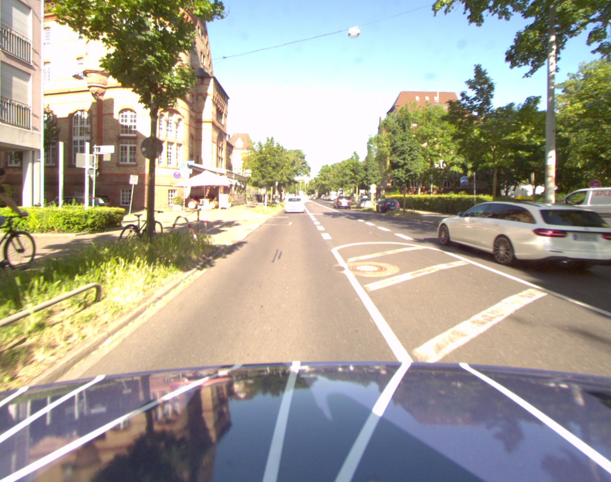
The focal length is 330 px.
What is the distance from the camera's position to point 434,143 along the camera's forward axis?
146 ft

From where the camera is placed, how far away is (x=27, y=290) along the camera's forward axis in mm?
4175

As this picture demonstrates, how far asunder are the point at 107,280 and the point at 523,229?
7.88m

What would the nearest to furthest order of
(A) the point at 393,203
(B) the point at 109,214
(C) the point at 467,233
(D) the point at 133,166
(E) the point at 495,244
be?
(E) the point at 495,244
(C) the point at 467,233
(B) the point at 109,214
(D) the point at 133,166
(A) the point at 393,203

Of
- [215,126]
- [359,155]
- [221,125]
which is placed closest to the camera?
[215,126]

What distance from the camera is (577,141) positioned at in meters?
26.1

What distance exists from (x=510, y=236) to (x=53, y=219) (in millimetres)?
12611

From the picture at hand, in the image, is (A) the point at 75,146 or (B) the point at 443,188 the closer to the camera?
(A) the point at 75,146

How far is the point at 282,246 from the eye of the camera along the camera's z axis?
417 inches

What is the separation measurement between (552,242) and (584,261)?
63 cm

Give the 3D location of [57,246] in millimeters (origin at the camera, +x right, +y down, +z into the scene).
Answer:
(-7015, 133, 9109)

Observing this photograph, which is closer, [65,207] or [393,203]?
[65,207]

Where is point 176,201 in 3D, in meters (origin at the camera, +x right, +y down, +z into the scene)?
(-11.03, -3.39, 27.24)

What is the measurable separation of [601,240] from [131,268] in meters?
7.87

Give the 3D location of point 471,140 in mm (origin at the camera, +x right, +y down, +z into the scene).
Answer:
(7927, -4860, 15369)

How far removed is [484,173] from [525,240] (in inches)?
1915

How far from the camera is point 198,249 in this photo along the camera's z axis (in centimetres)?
775

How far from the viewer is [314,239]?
12.1 m

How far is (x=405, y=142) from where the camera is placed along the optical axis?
2583 centimetres

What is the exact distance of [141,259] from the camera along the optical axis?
6.56m

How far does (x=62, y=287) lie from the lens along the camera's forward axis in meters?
4.60

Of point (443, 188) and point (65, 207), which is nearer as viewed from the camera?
point (65, 207)

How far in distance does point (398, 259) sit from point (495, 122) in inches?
387
